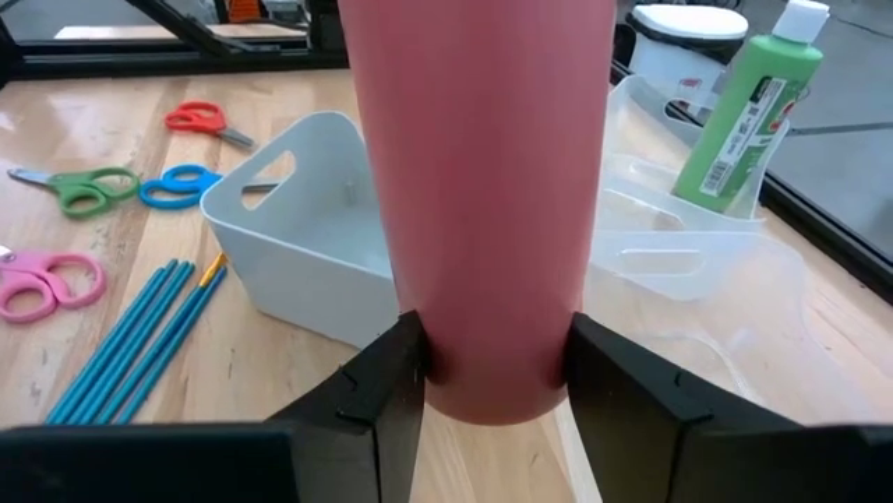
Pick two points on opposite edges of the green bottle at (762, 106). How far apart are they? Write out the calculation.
Actual size ≈ 4.8 cm
Edges: (725, 85), (783, 119)
Size in pixels = sqrt((783 - 725)^2 + (119 - 85)^2) = 67 px
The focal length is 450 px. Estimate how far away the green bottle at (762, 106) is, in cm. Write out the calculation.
Depth = focal length * actual size / size in pixels = 450 * 4.8 / 67 = 32.2 cm
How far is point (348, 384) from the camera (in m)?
0.070
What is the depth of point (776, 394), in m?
0.273
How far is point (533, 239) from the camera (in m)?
0.077
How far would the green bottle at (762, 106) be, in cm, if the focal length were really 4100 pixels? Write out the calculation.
Depth = focal length * actual size / size in pixels = 4100 * 4.8 / 67 = 293.7 cm
